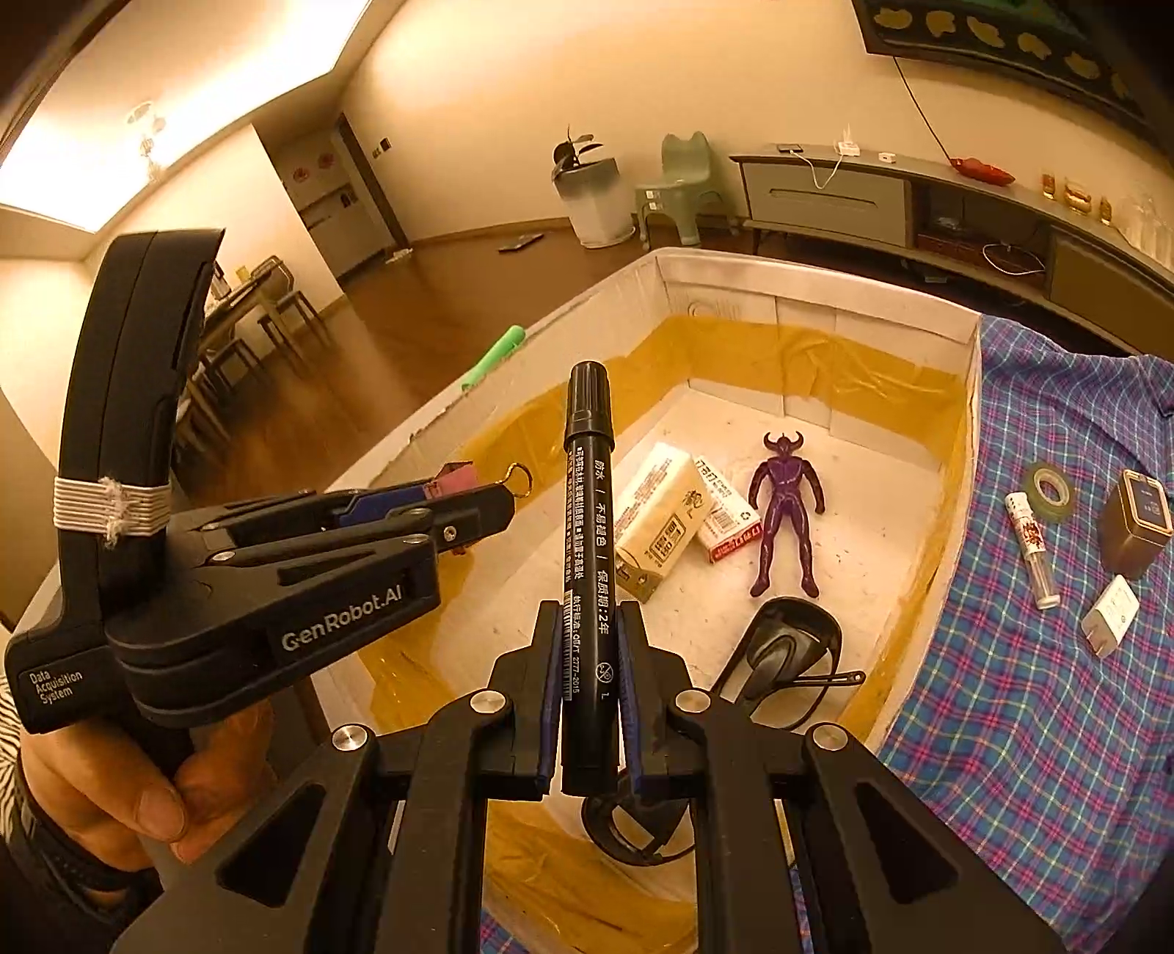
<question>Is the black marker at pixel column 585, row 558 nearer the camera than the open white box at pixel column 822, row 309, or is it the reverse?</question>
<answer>The black marker, I think.</answer>
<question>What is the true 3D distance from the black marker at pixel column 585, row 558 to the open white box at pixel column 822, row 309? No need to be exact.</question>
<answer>I get 22 centimeters.</answer>
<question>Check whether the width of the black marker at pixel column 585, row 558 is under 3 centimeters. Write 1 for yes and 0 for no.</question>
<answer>1</answer>
